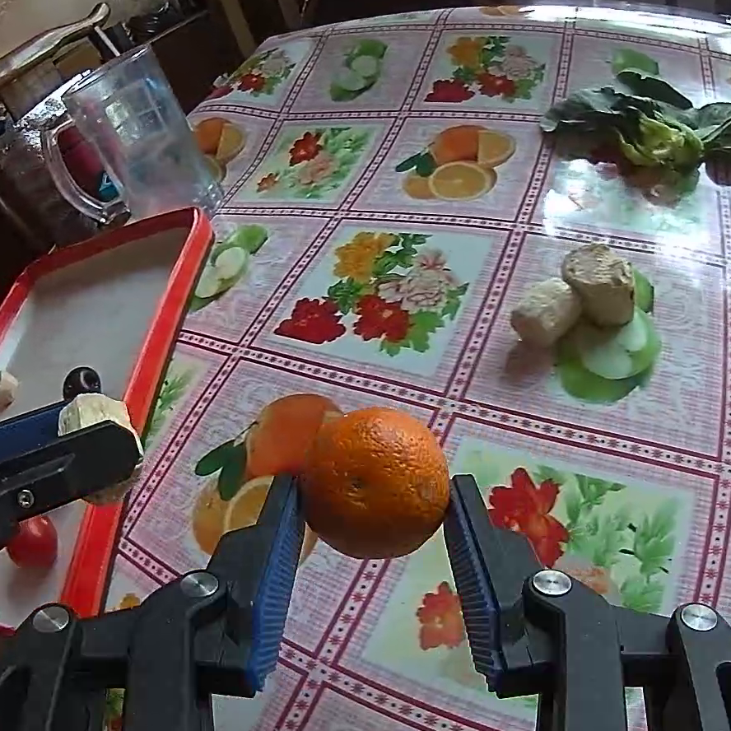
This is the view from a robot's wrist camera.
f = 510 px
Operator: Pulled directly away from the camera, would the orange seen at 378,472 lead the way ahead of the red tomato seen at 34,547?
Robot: no
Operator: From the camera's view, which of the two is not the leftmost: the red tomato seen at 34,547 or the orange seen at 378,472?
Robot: the orange
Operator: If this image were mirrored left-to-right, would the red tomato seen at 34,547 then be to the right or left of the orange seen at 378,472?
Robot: right
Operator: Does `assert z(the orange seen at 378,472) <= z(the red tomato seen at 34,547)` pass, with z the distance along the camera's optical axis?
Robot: yes
